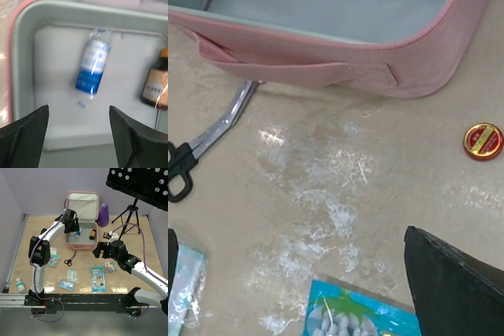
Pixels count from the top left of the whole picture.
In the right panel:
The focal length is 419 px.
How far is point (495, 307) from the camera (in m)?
0.082
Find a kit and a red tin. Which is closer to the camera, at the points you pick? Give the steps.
Kit: at (336, 43), depth ≈ 25.5 cm
Red tin: at (483, 140), depth ≈ 28.5 cm
Compare the depths: 25.5 < 28.5
Closer: kit
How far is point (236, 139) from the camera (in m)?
0.374
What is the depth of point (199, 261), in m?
0.369
